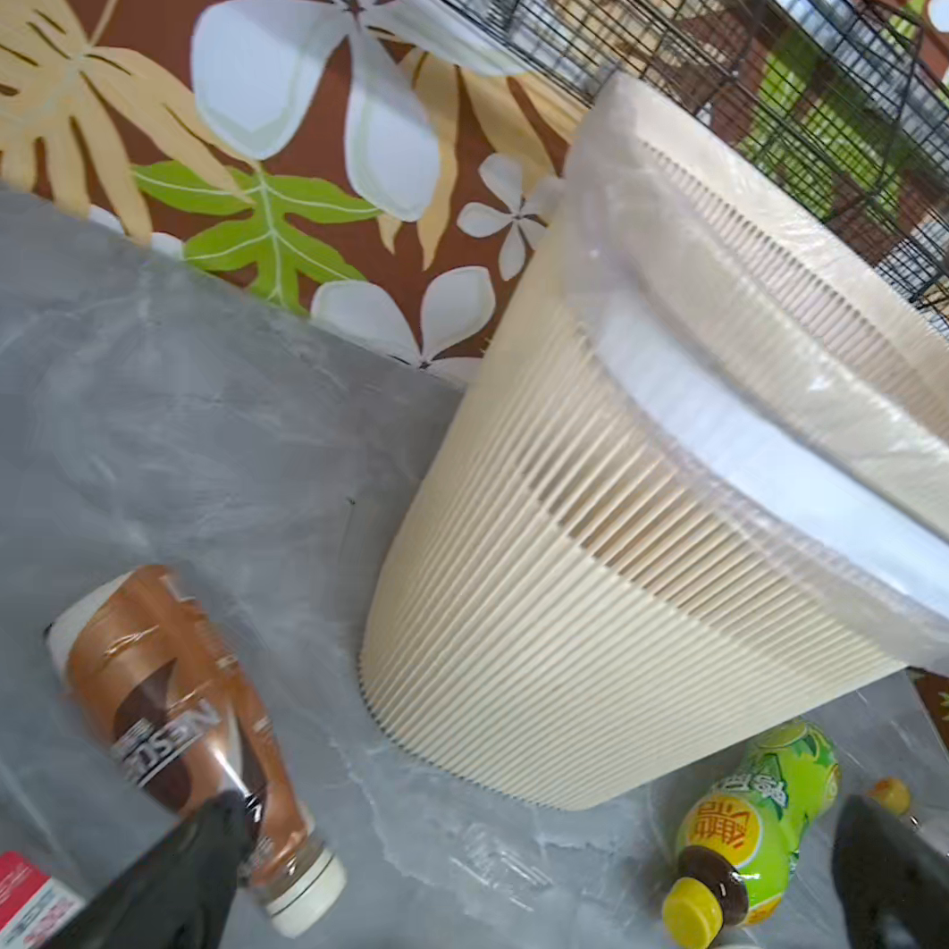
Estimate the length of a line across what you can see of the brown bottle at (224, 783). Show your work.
Physical size ≈ 16.0 cm
Edges: (94, 591), (316, 919)
Size in pixels = √((316 − 94)² + (919 − 591)²) = 396 px
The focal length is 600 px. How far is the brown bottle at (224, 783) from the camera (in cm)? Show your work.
Distance = focal length × physical size / size in pixels = 600 × 16.0 / 396 = 24.2 cm
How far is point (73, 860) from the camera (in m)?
0.246
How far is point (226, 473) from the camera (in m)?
0.395
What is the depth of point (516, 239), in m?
0.530
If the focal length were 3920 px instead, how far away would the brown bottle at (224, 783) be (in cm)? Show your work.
Distance = focal length × physical size / size in pixels = 3920 × 16.0 / 396 = 158.4 cm
